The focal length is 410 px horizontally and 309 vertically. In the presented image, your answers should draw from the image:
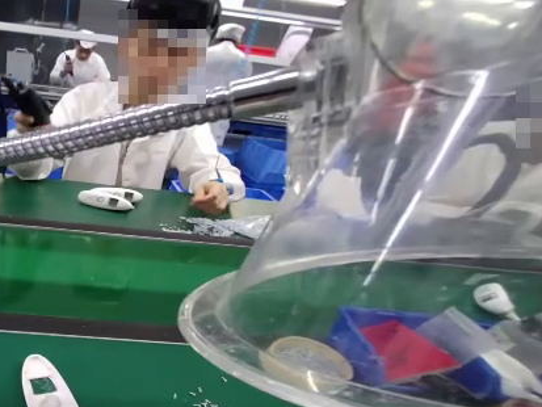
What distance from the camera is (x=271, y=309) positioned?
77.1cm

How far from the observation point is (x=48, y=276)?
0.805 m

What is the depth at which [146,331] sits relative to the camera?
0.690 meters

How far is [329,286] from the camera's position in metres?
0.842

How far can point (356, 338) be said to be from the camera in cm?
45.5
